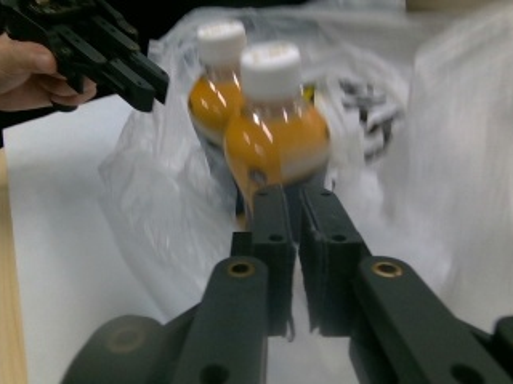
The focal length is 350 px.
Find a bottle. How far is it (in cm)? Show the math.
Position in the image: (276, 140)
Opposite edges: (228, 125), (327, 146)
Apparent size = √((327 − 228)² + (146 − 125)²) = 101 px
Physical size ≈ 5.4 cm
Depth = focal length × physical size / apparent size = 350 × 5.4 / 101 = 18.7 cm
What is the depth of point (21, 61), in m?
0.28
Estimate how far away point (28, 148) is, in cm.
46.1
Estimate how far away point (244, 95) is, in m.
0.17
